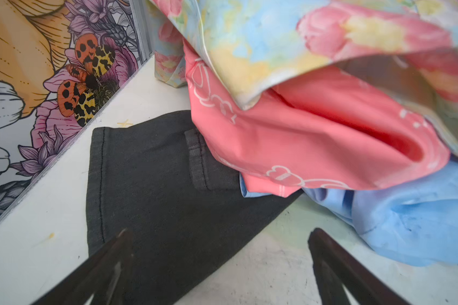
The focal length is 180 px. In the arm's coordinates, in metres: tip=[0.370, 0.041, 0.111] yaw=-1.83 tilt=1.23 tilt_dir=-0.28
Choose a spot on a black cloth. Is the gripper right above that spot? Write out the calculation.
Black cloth: at (150, 191)
Where the gripper would land: (215, 277)
Gap right in the image ≈ -0.073 m
Gap up in the image ≈ 0.074 m
Image right, in the arm's axes = (cos(yaw), sin(yaw)) = (cos(-1.83), sin(-1.83)) = (-0.256, -0.967)
Image up, in the arm's axes = (-sin(yaw), cos(yaw)) = (0.967, -0.256)
Move = gap right × image right + gap up × image up = -0.073 × (-0.256, -0.967) + 0.074 × (0.967, -0.256) = (0.090, 0.052) m
Goal = tip + move = (0.370, 0.041) + (0.090, 0.052) = (0.460, 0.093) m
Distance to move = √(0.090² + 0.052²) = 0.104 m
Lined up (within 0.02 m)? 0.104 ≥ 0.02, so no
